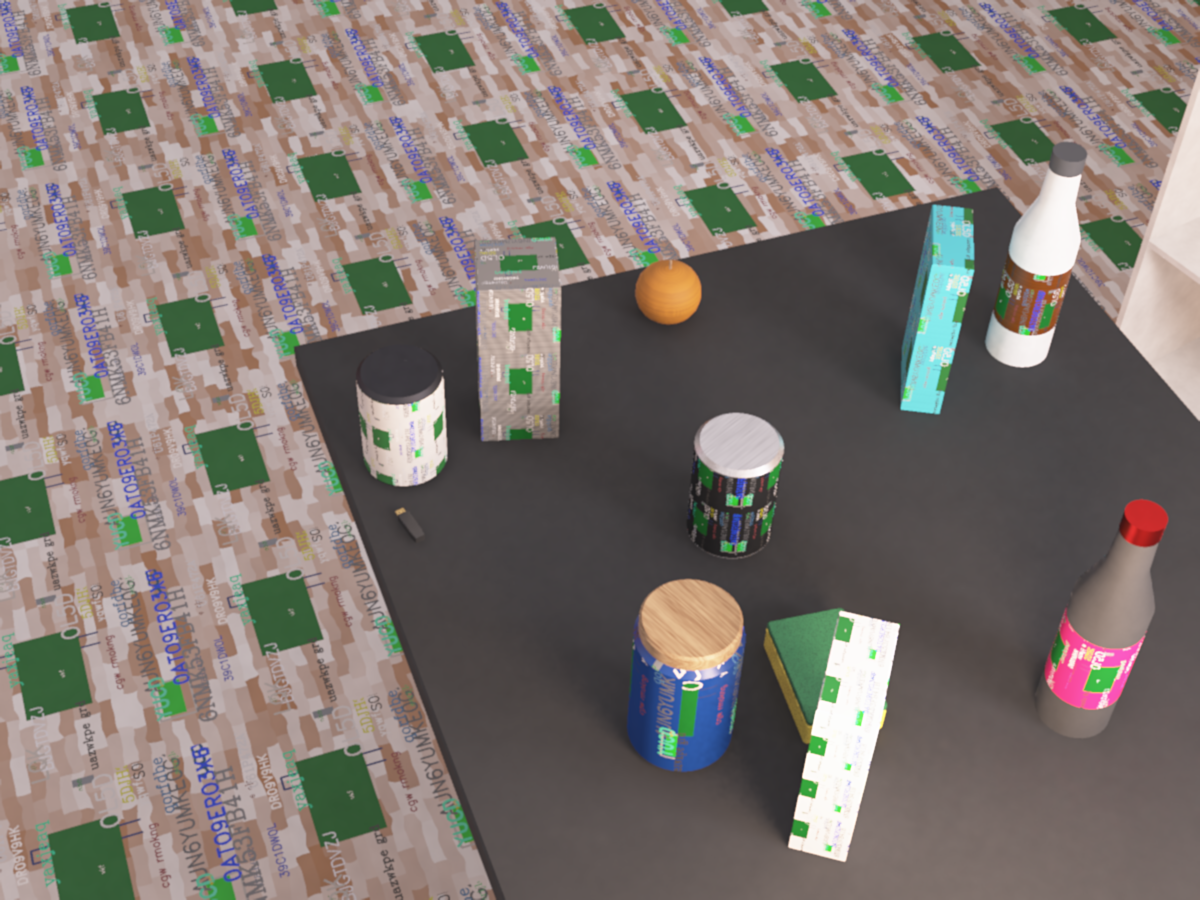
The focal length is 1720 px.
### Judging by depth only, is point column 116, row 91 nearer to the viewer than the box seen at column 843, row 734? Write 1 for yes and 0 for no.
0

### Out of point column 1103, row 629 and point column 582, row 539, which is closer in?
point column 1103, row 629

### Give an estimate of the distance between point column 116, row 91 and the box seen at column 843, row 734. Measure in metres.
2.2

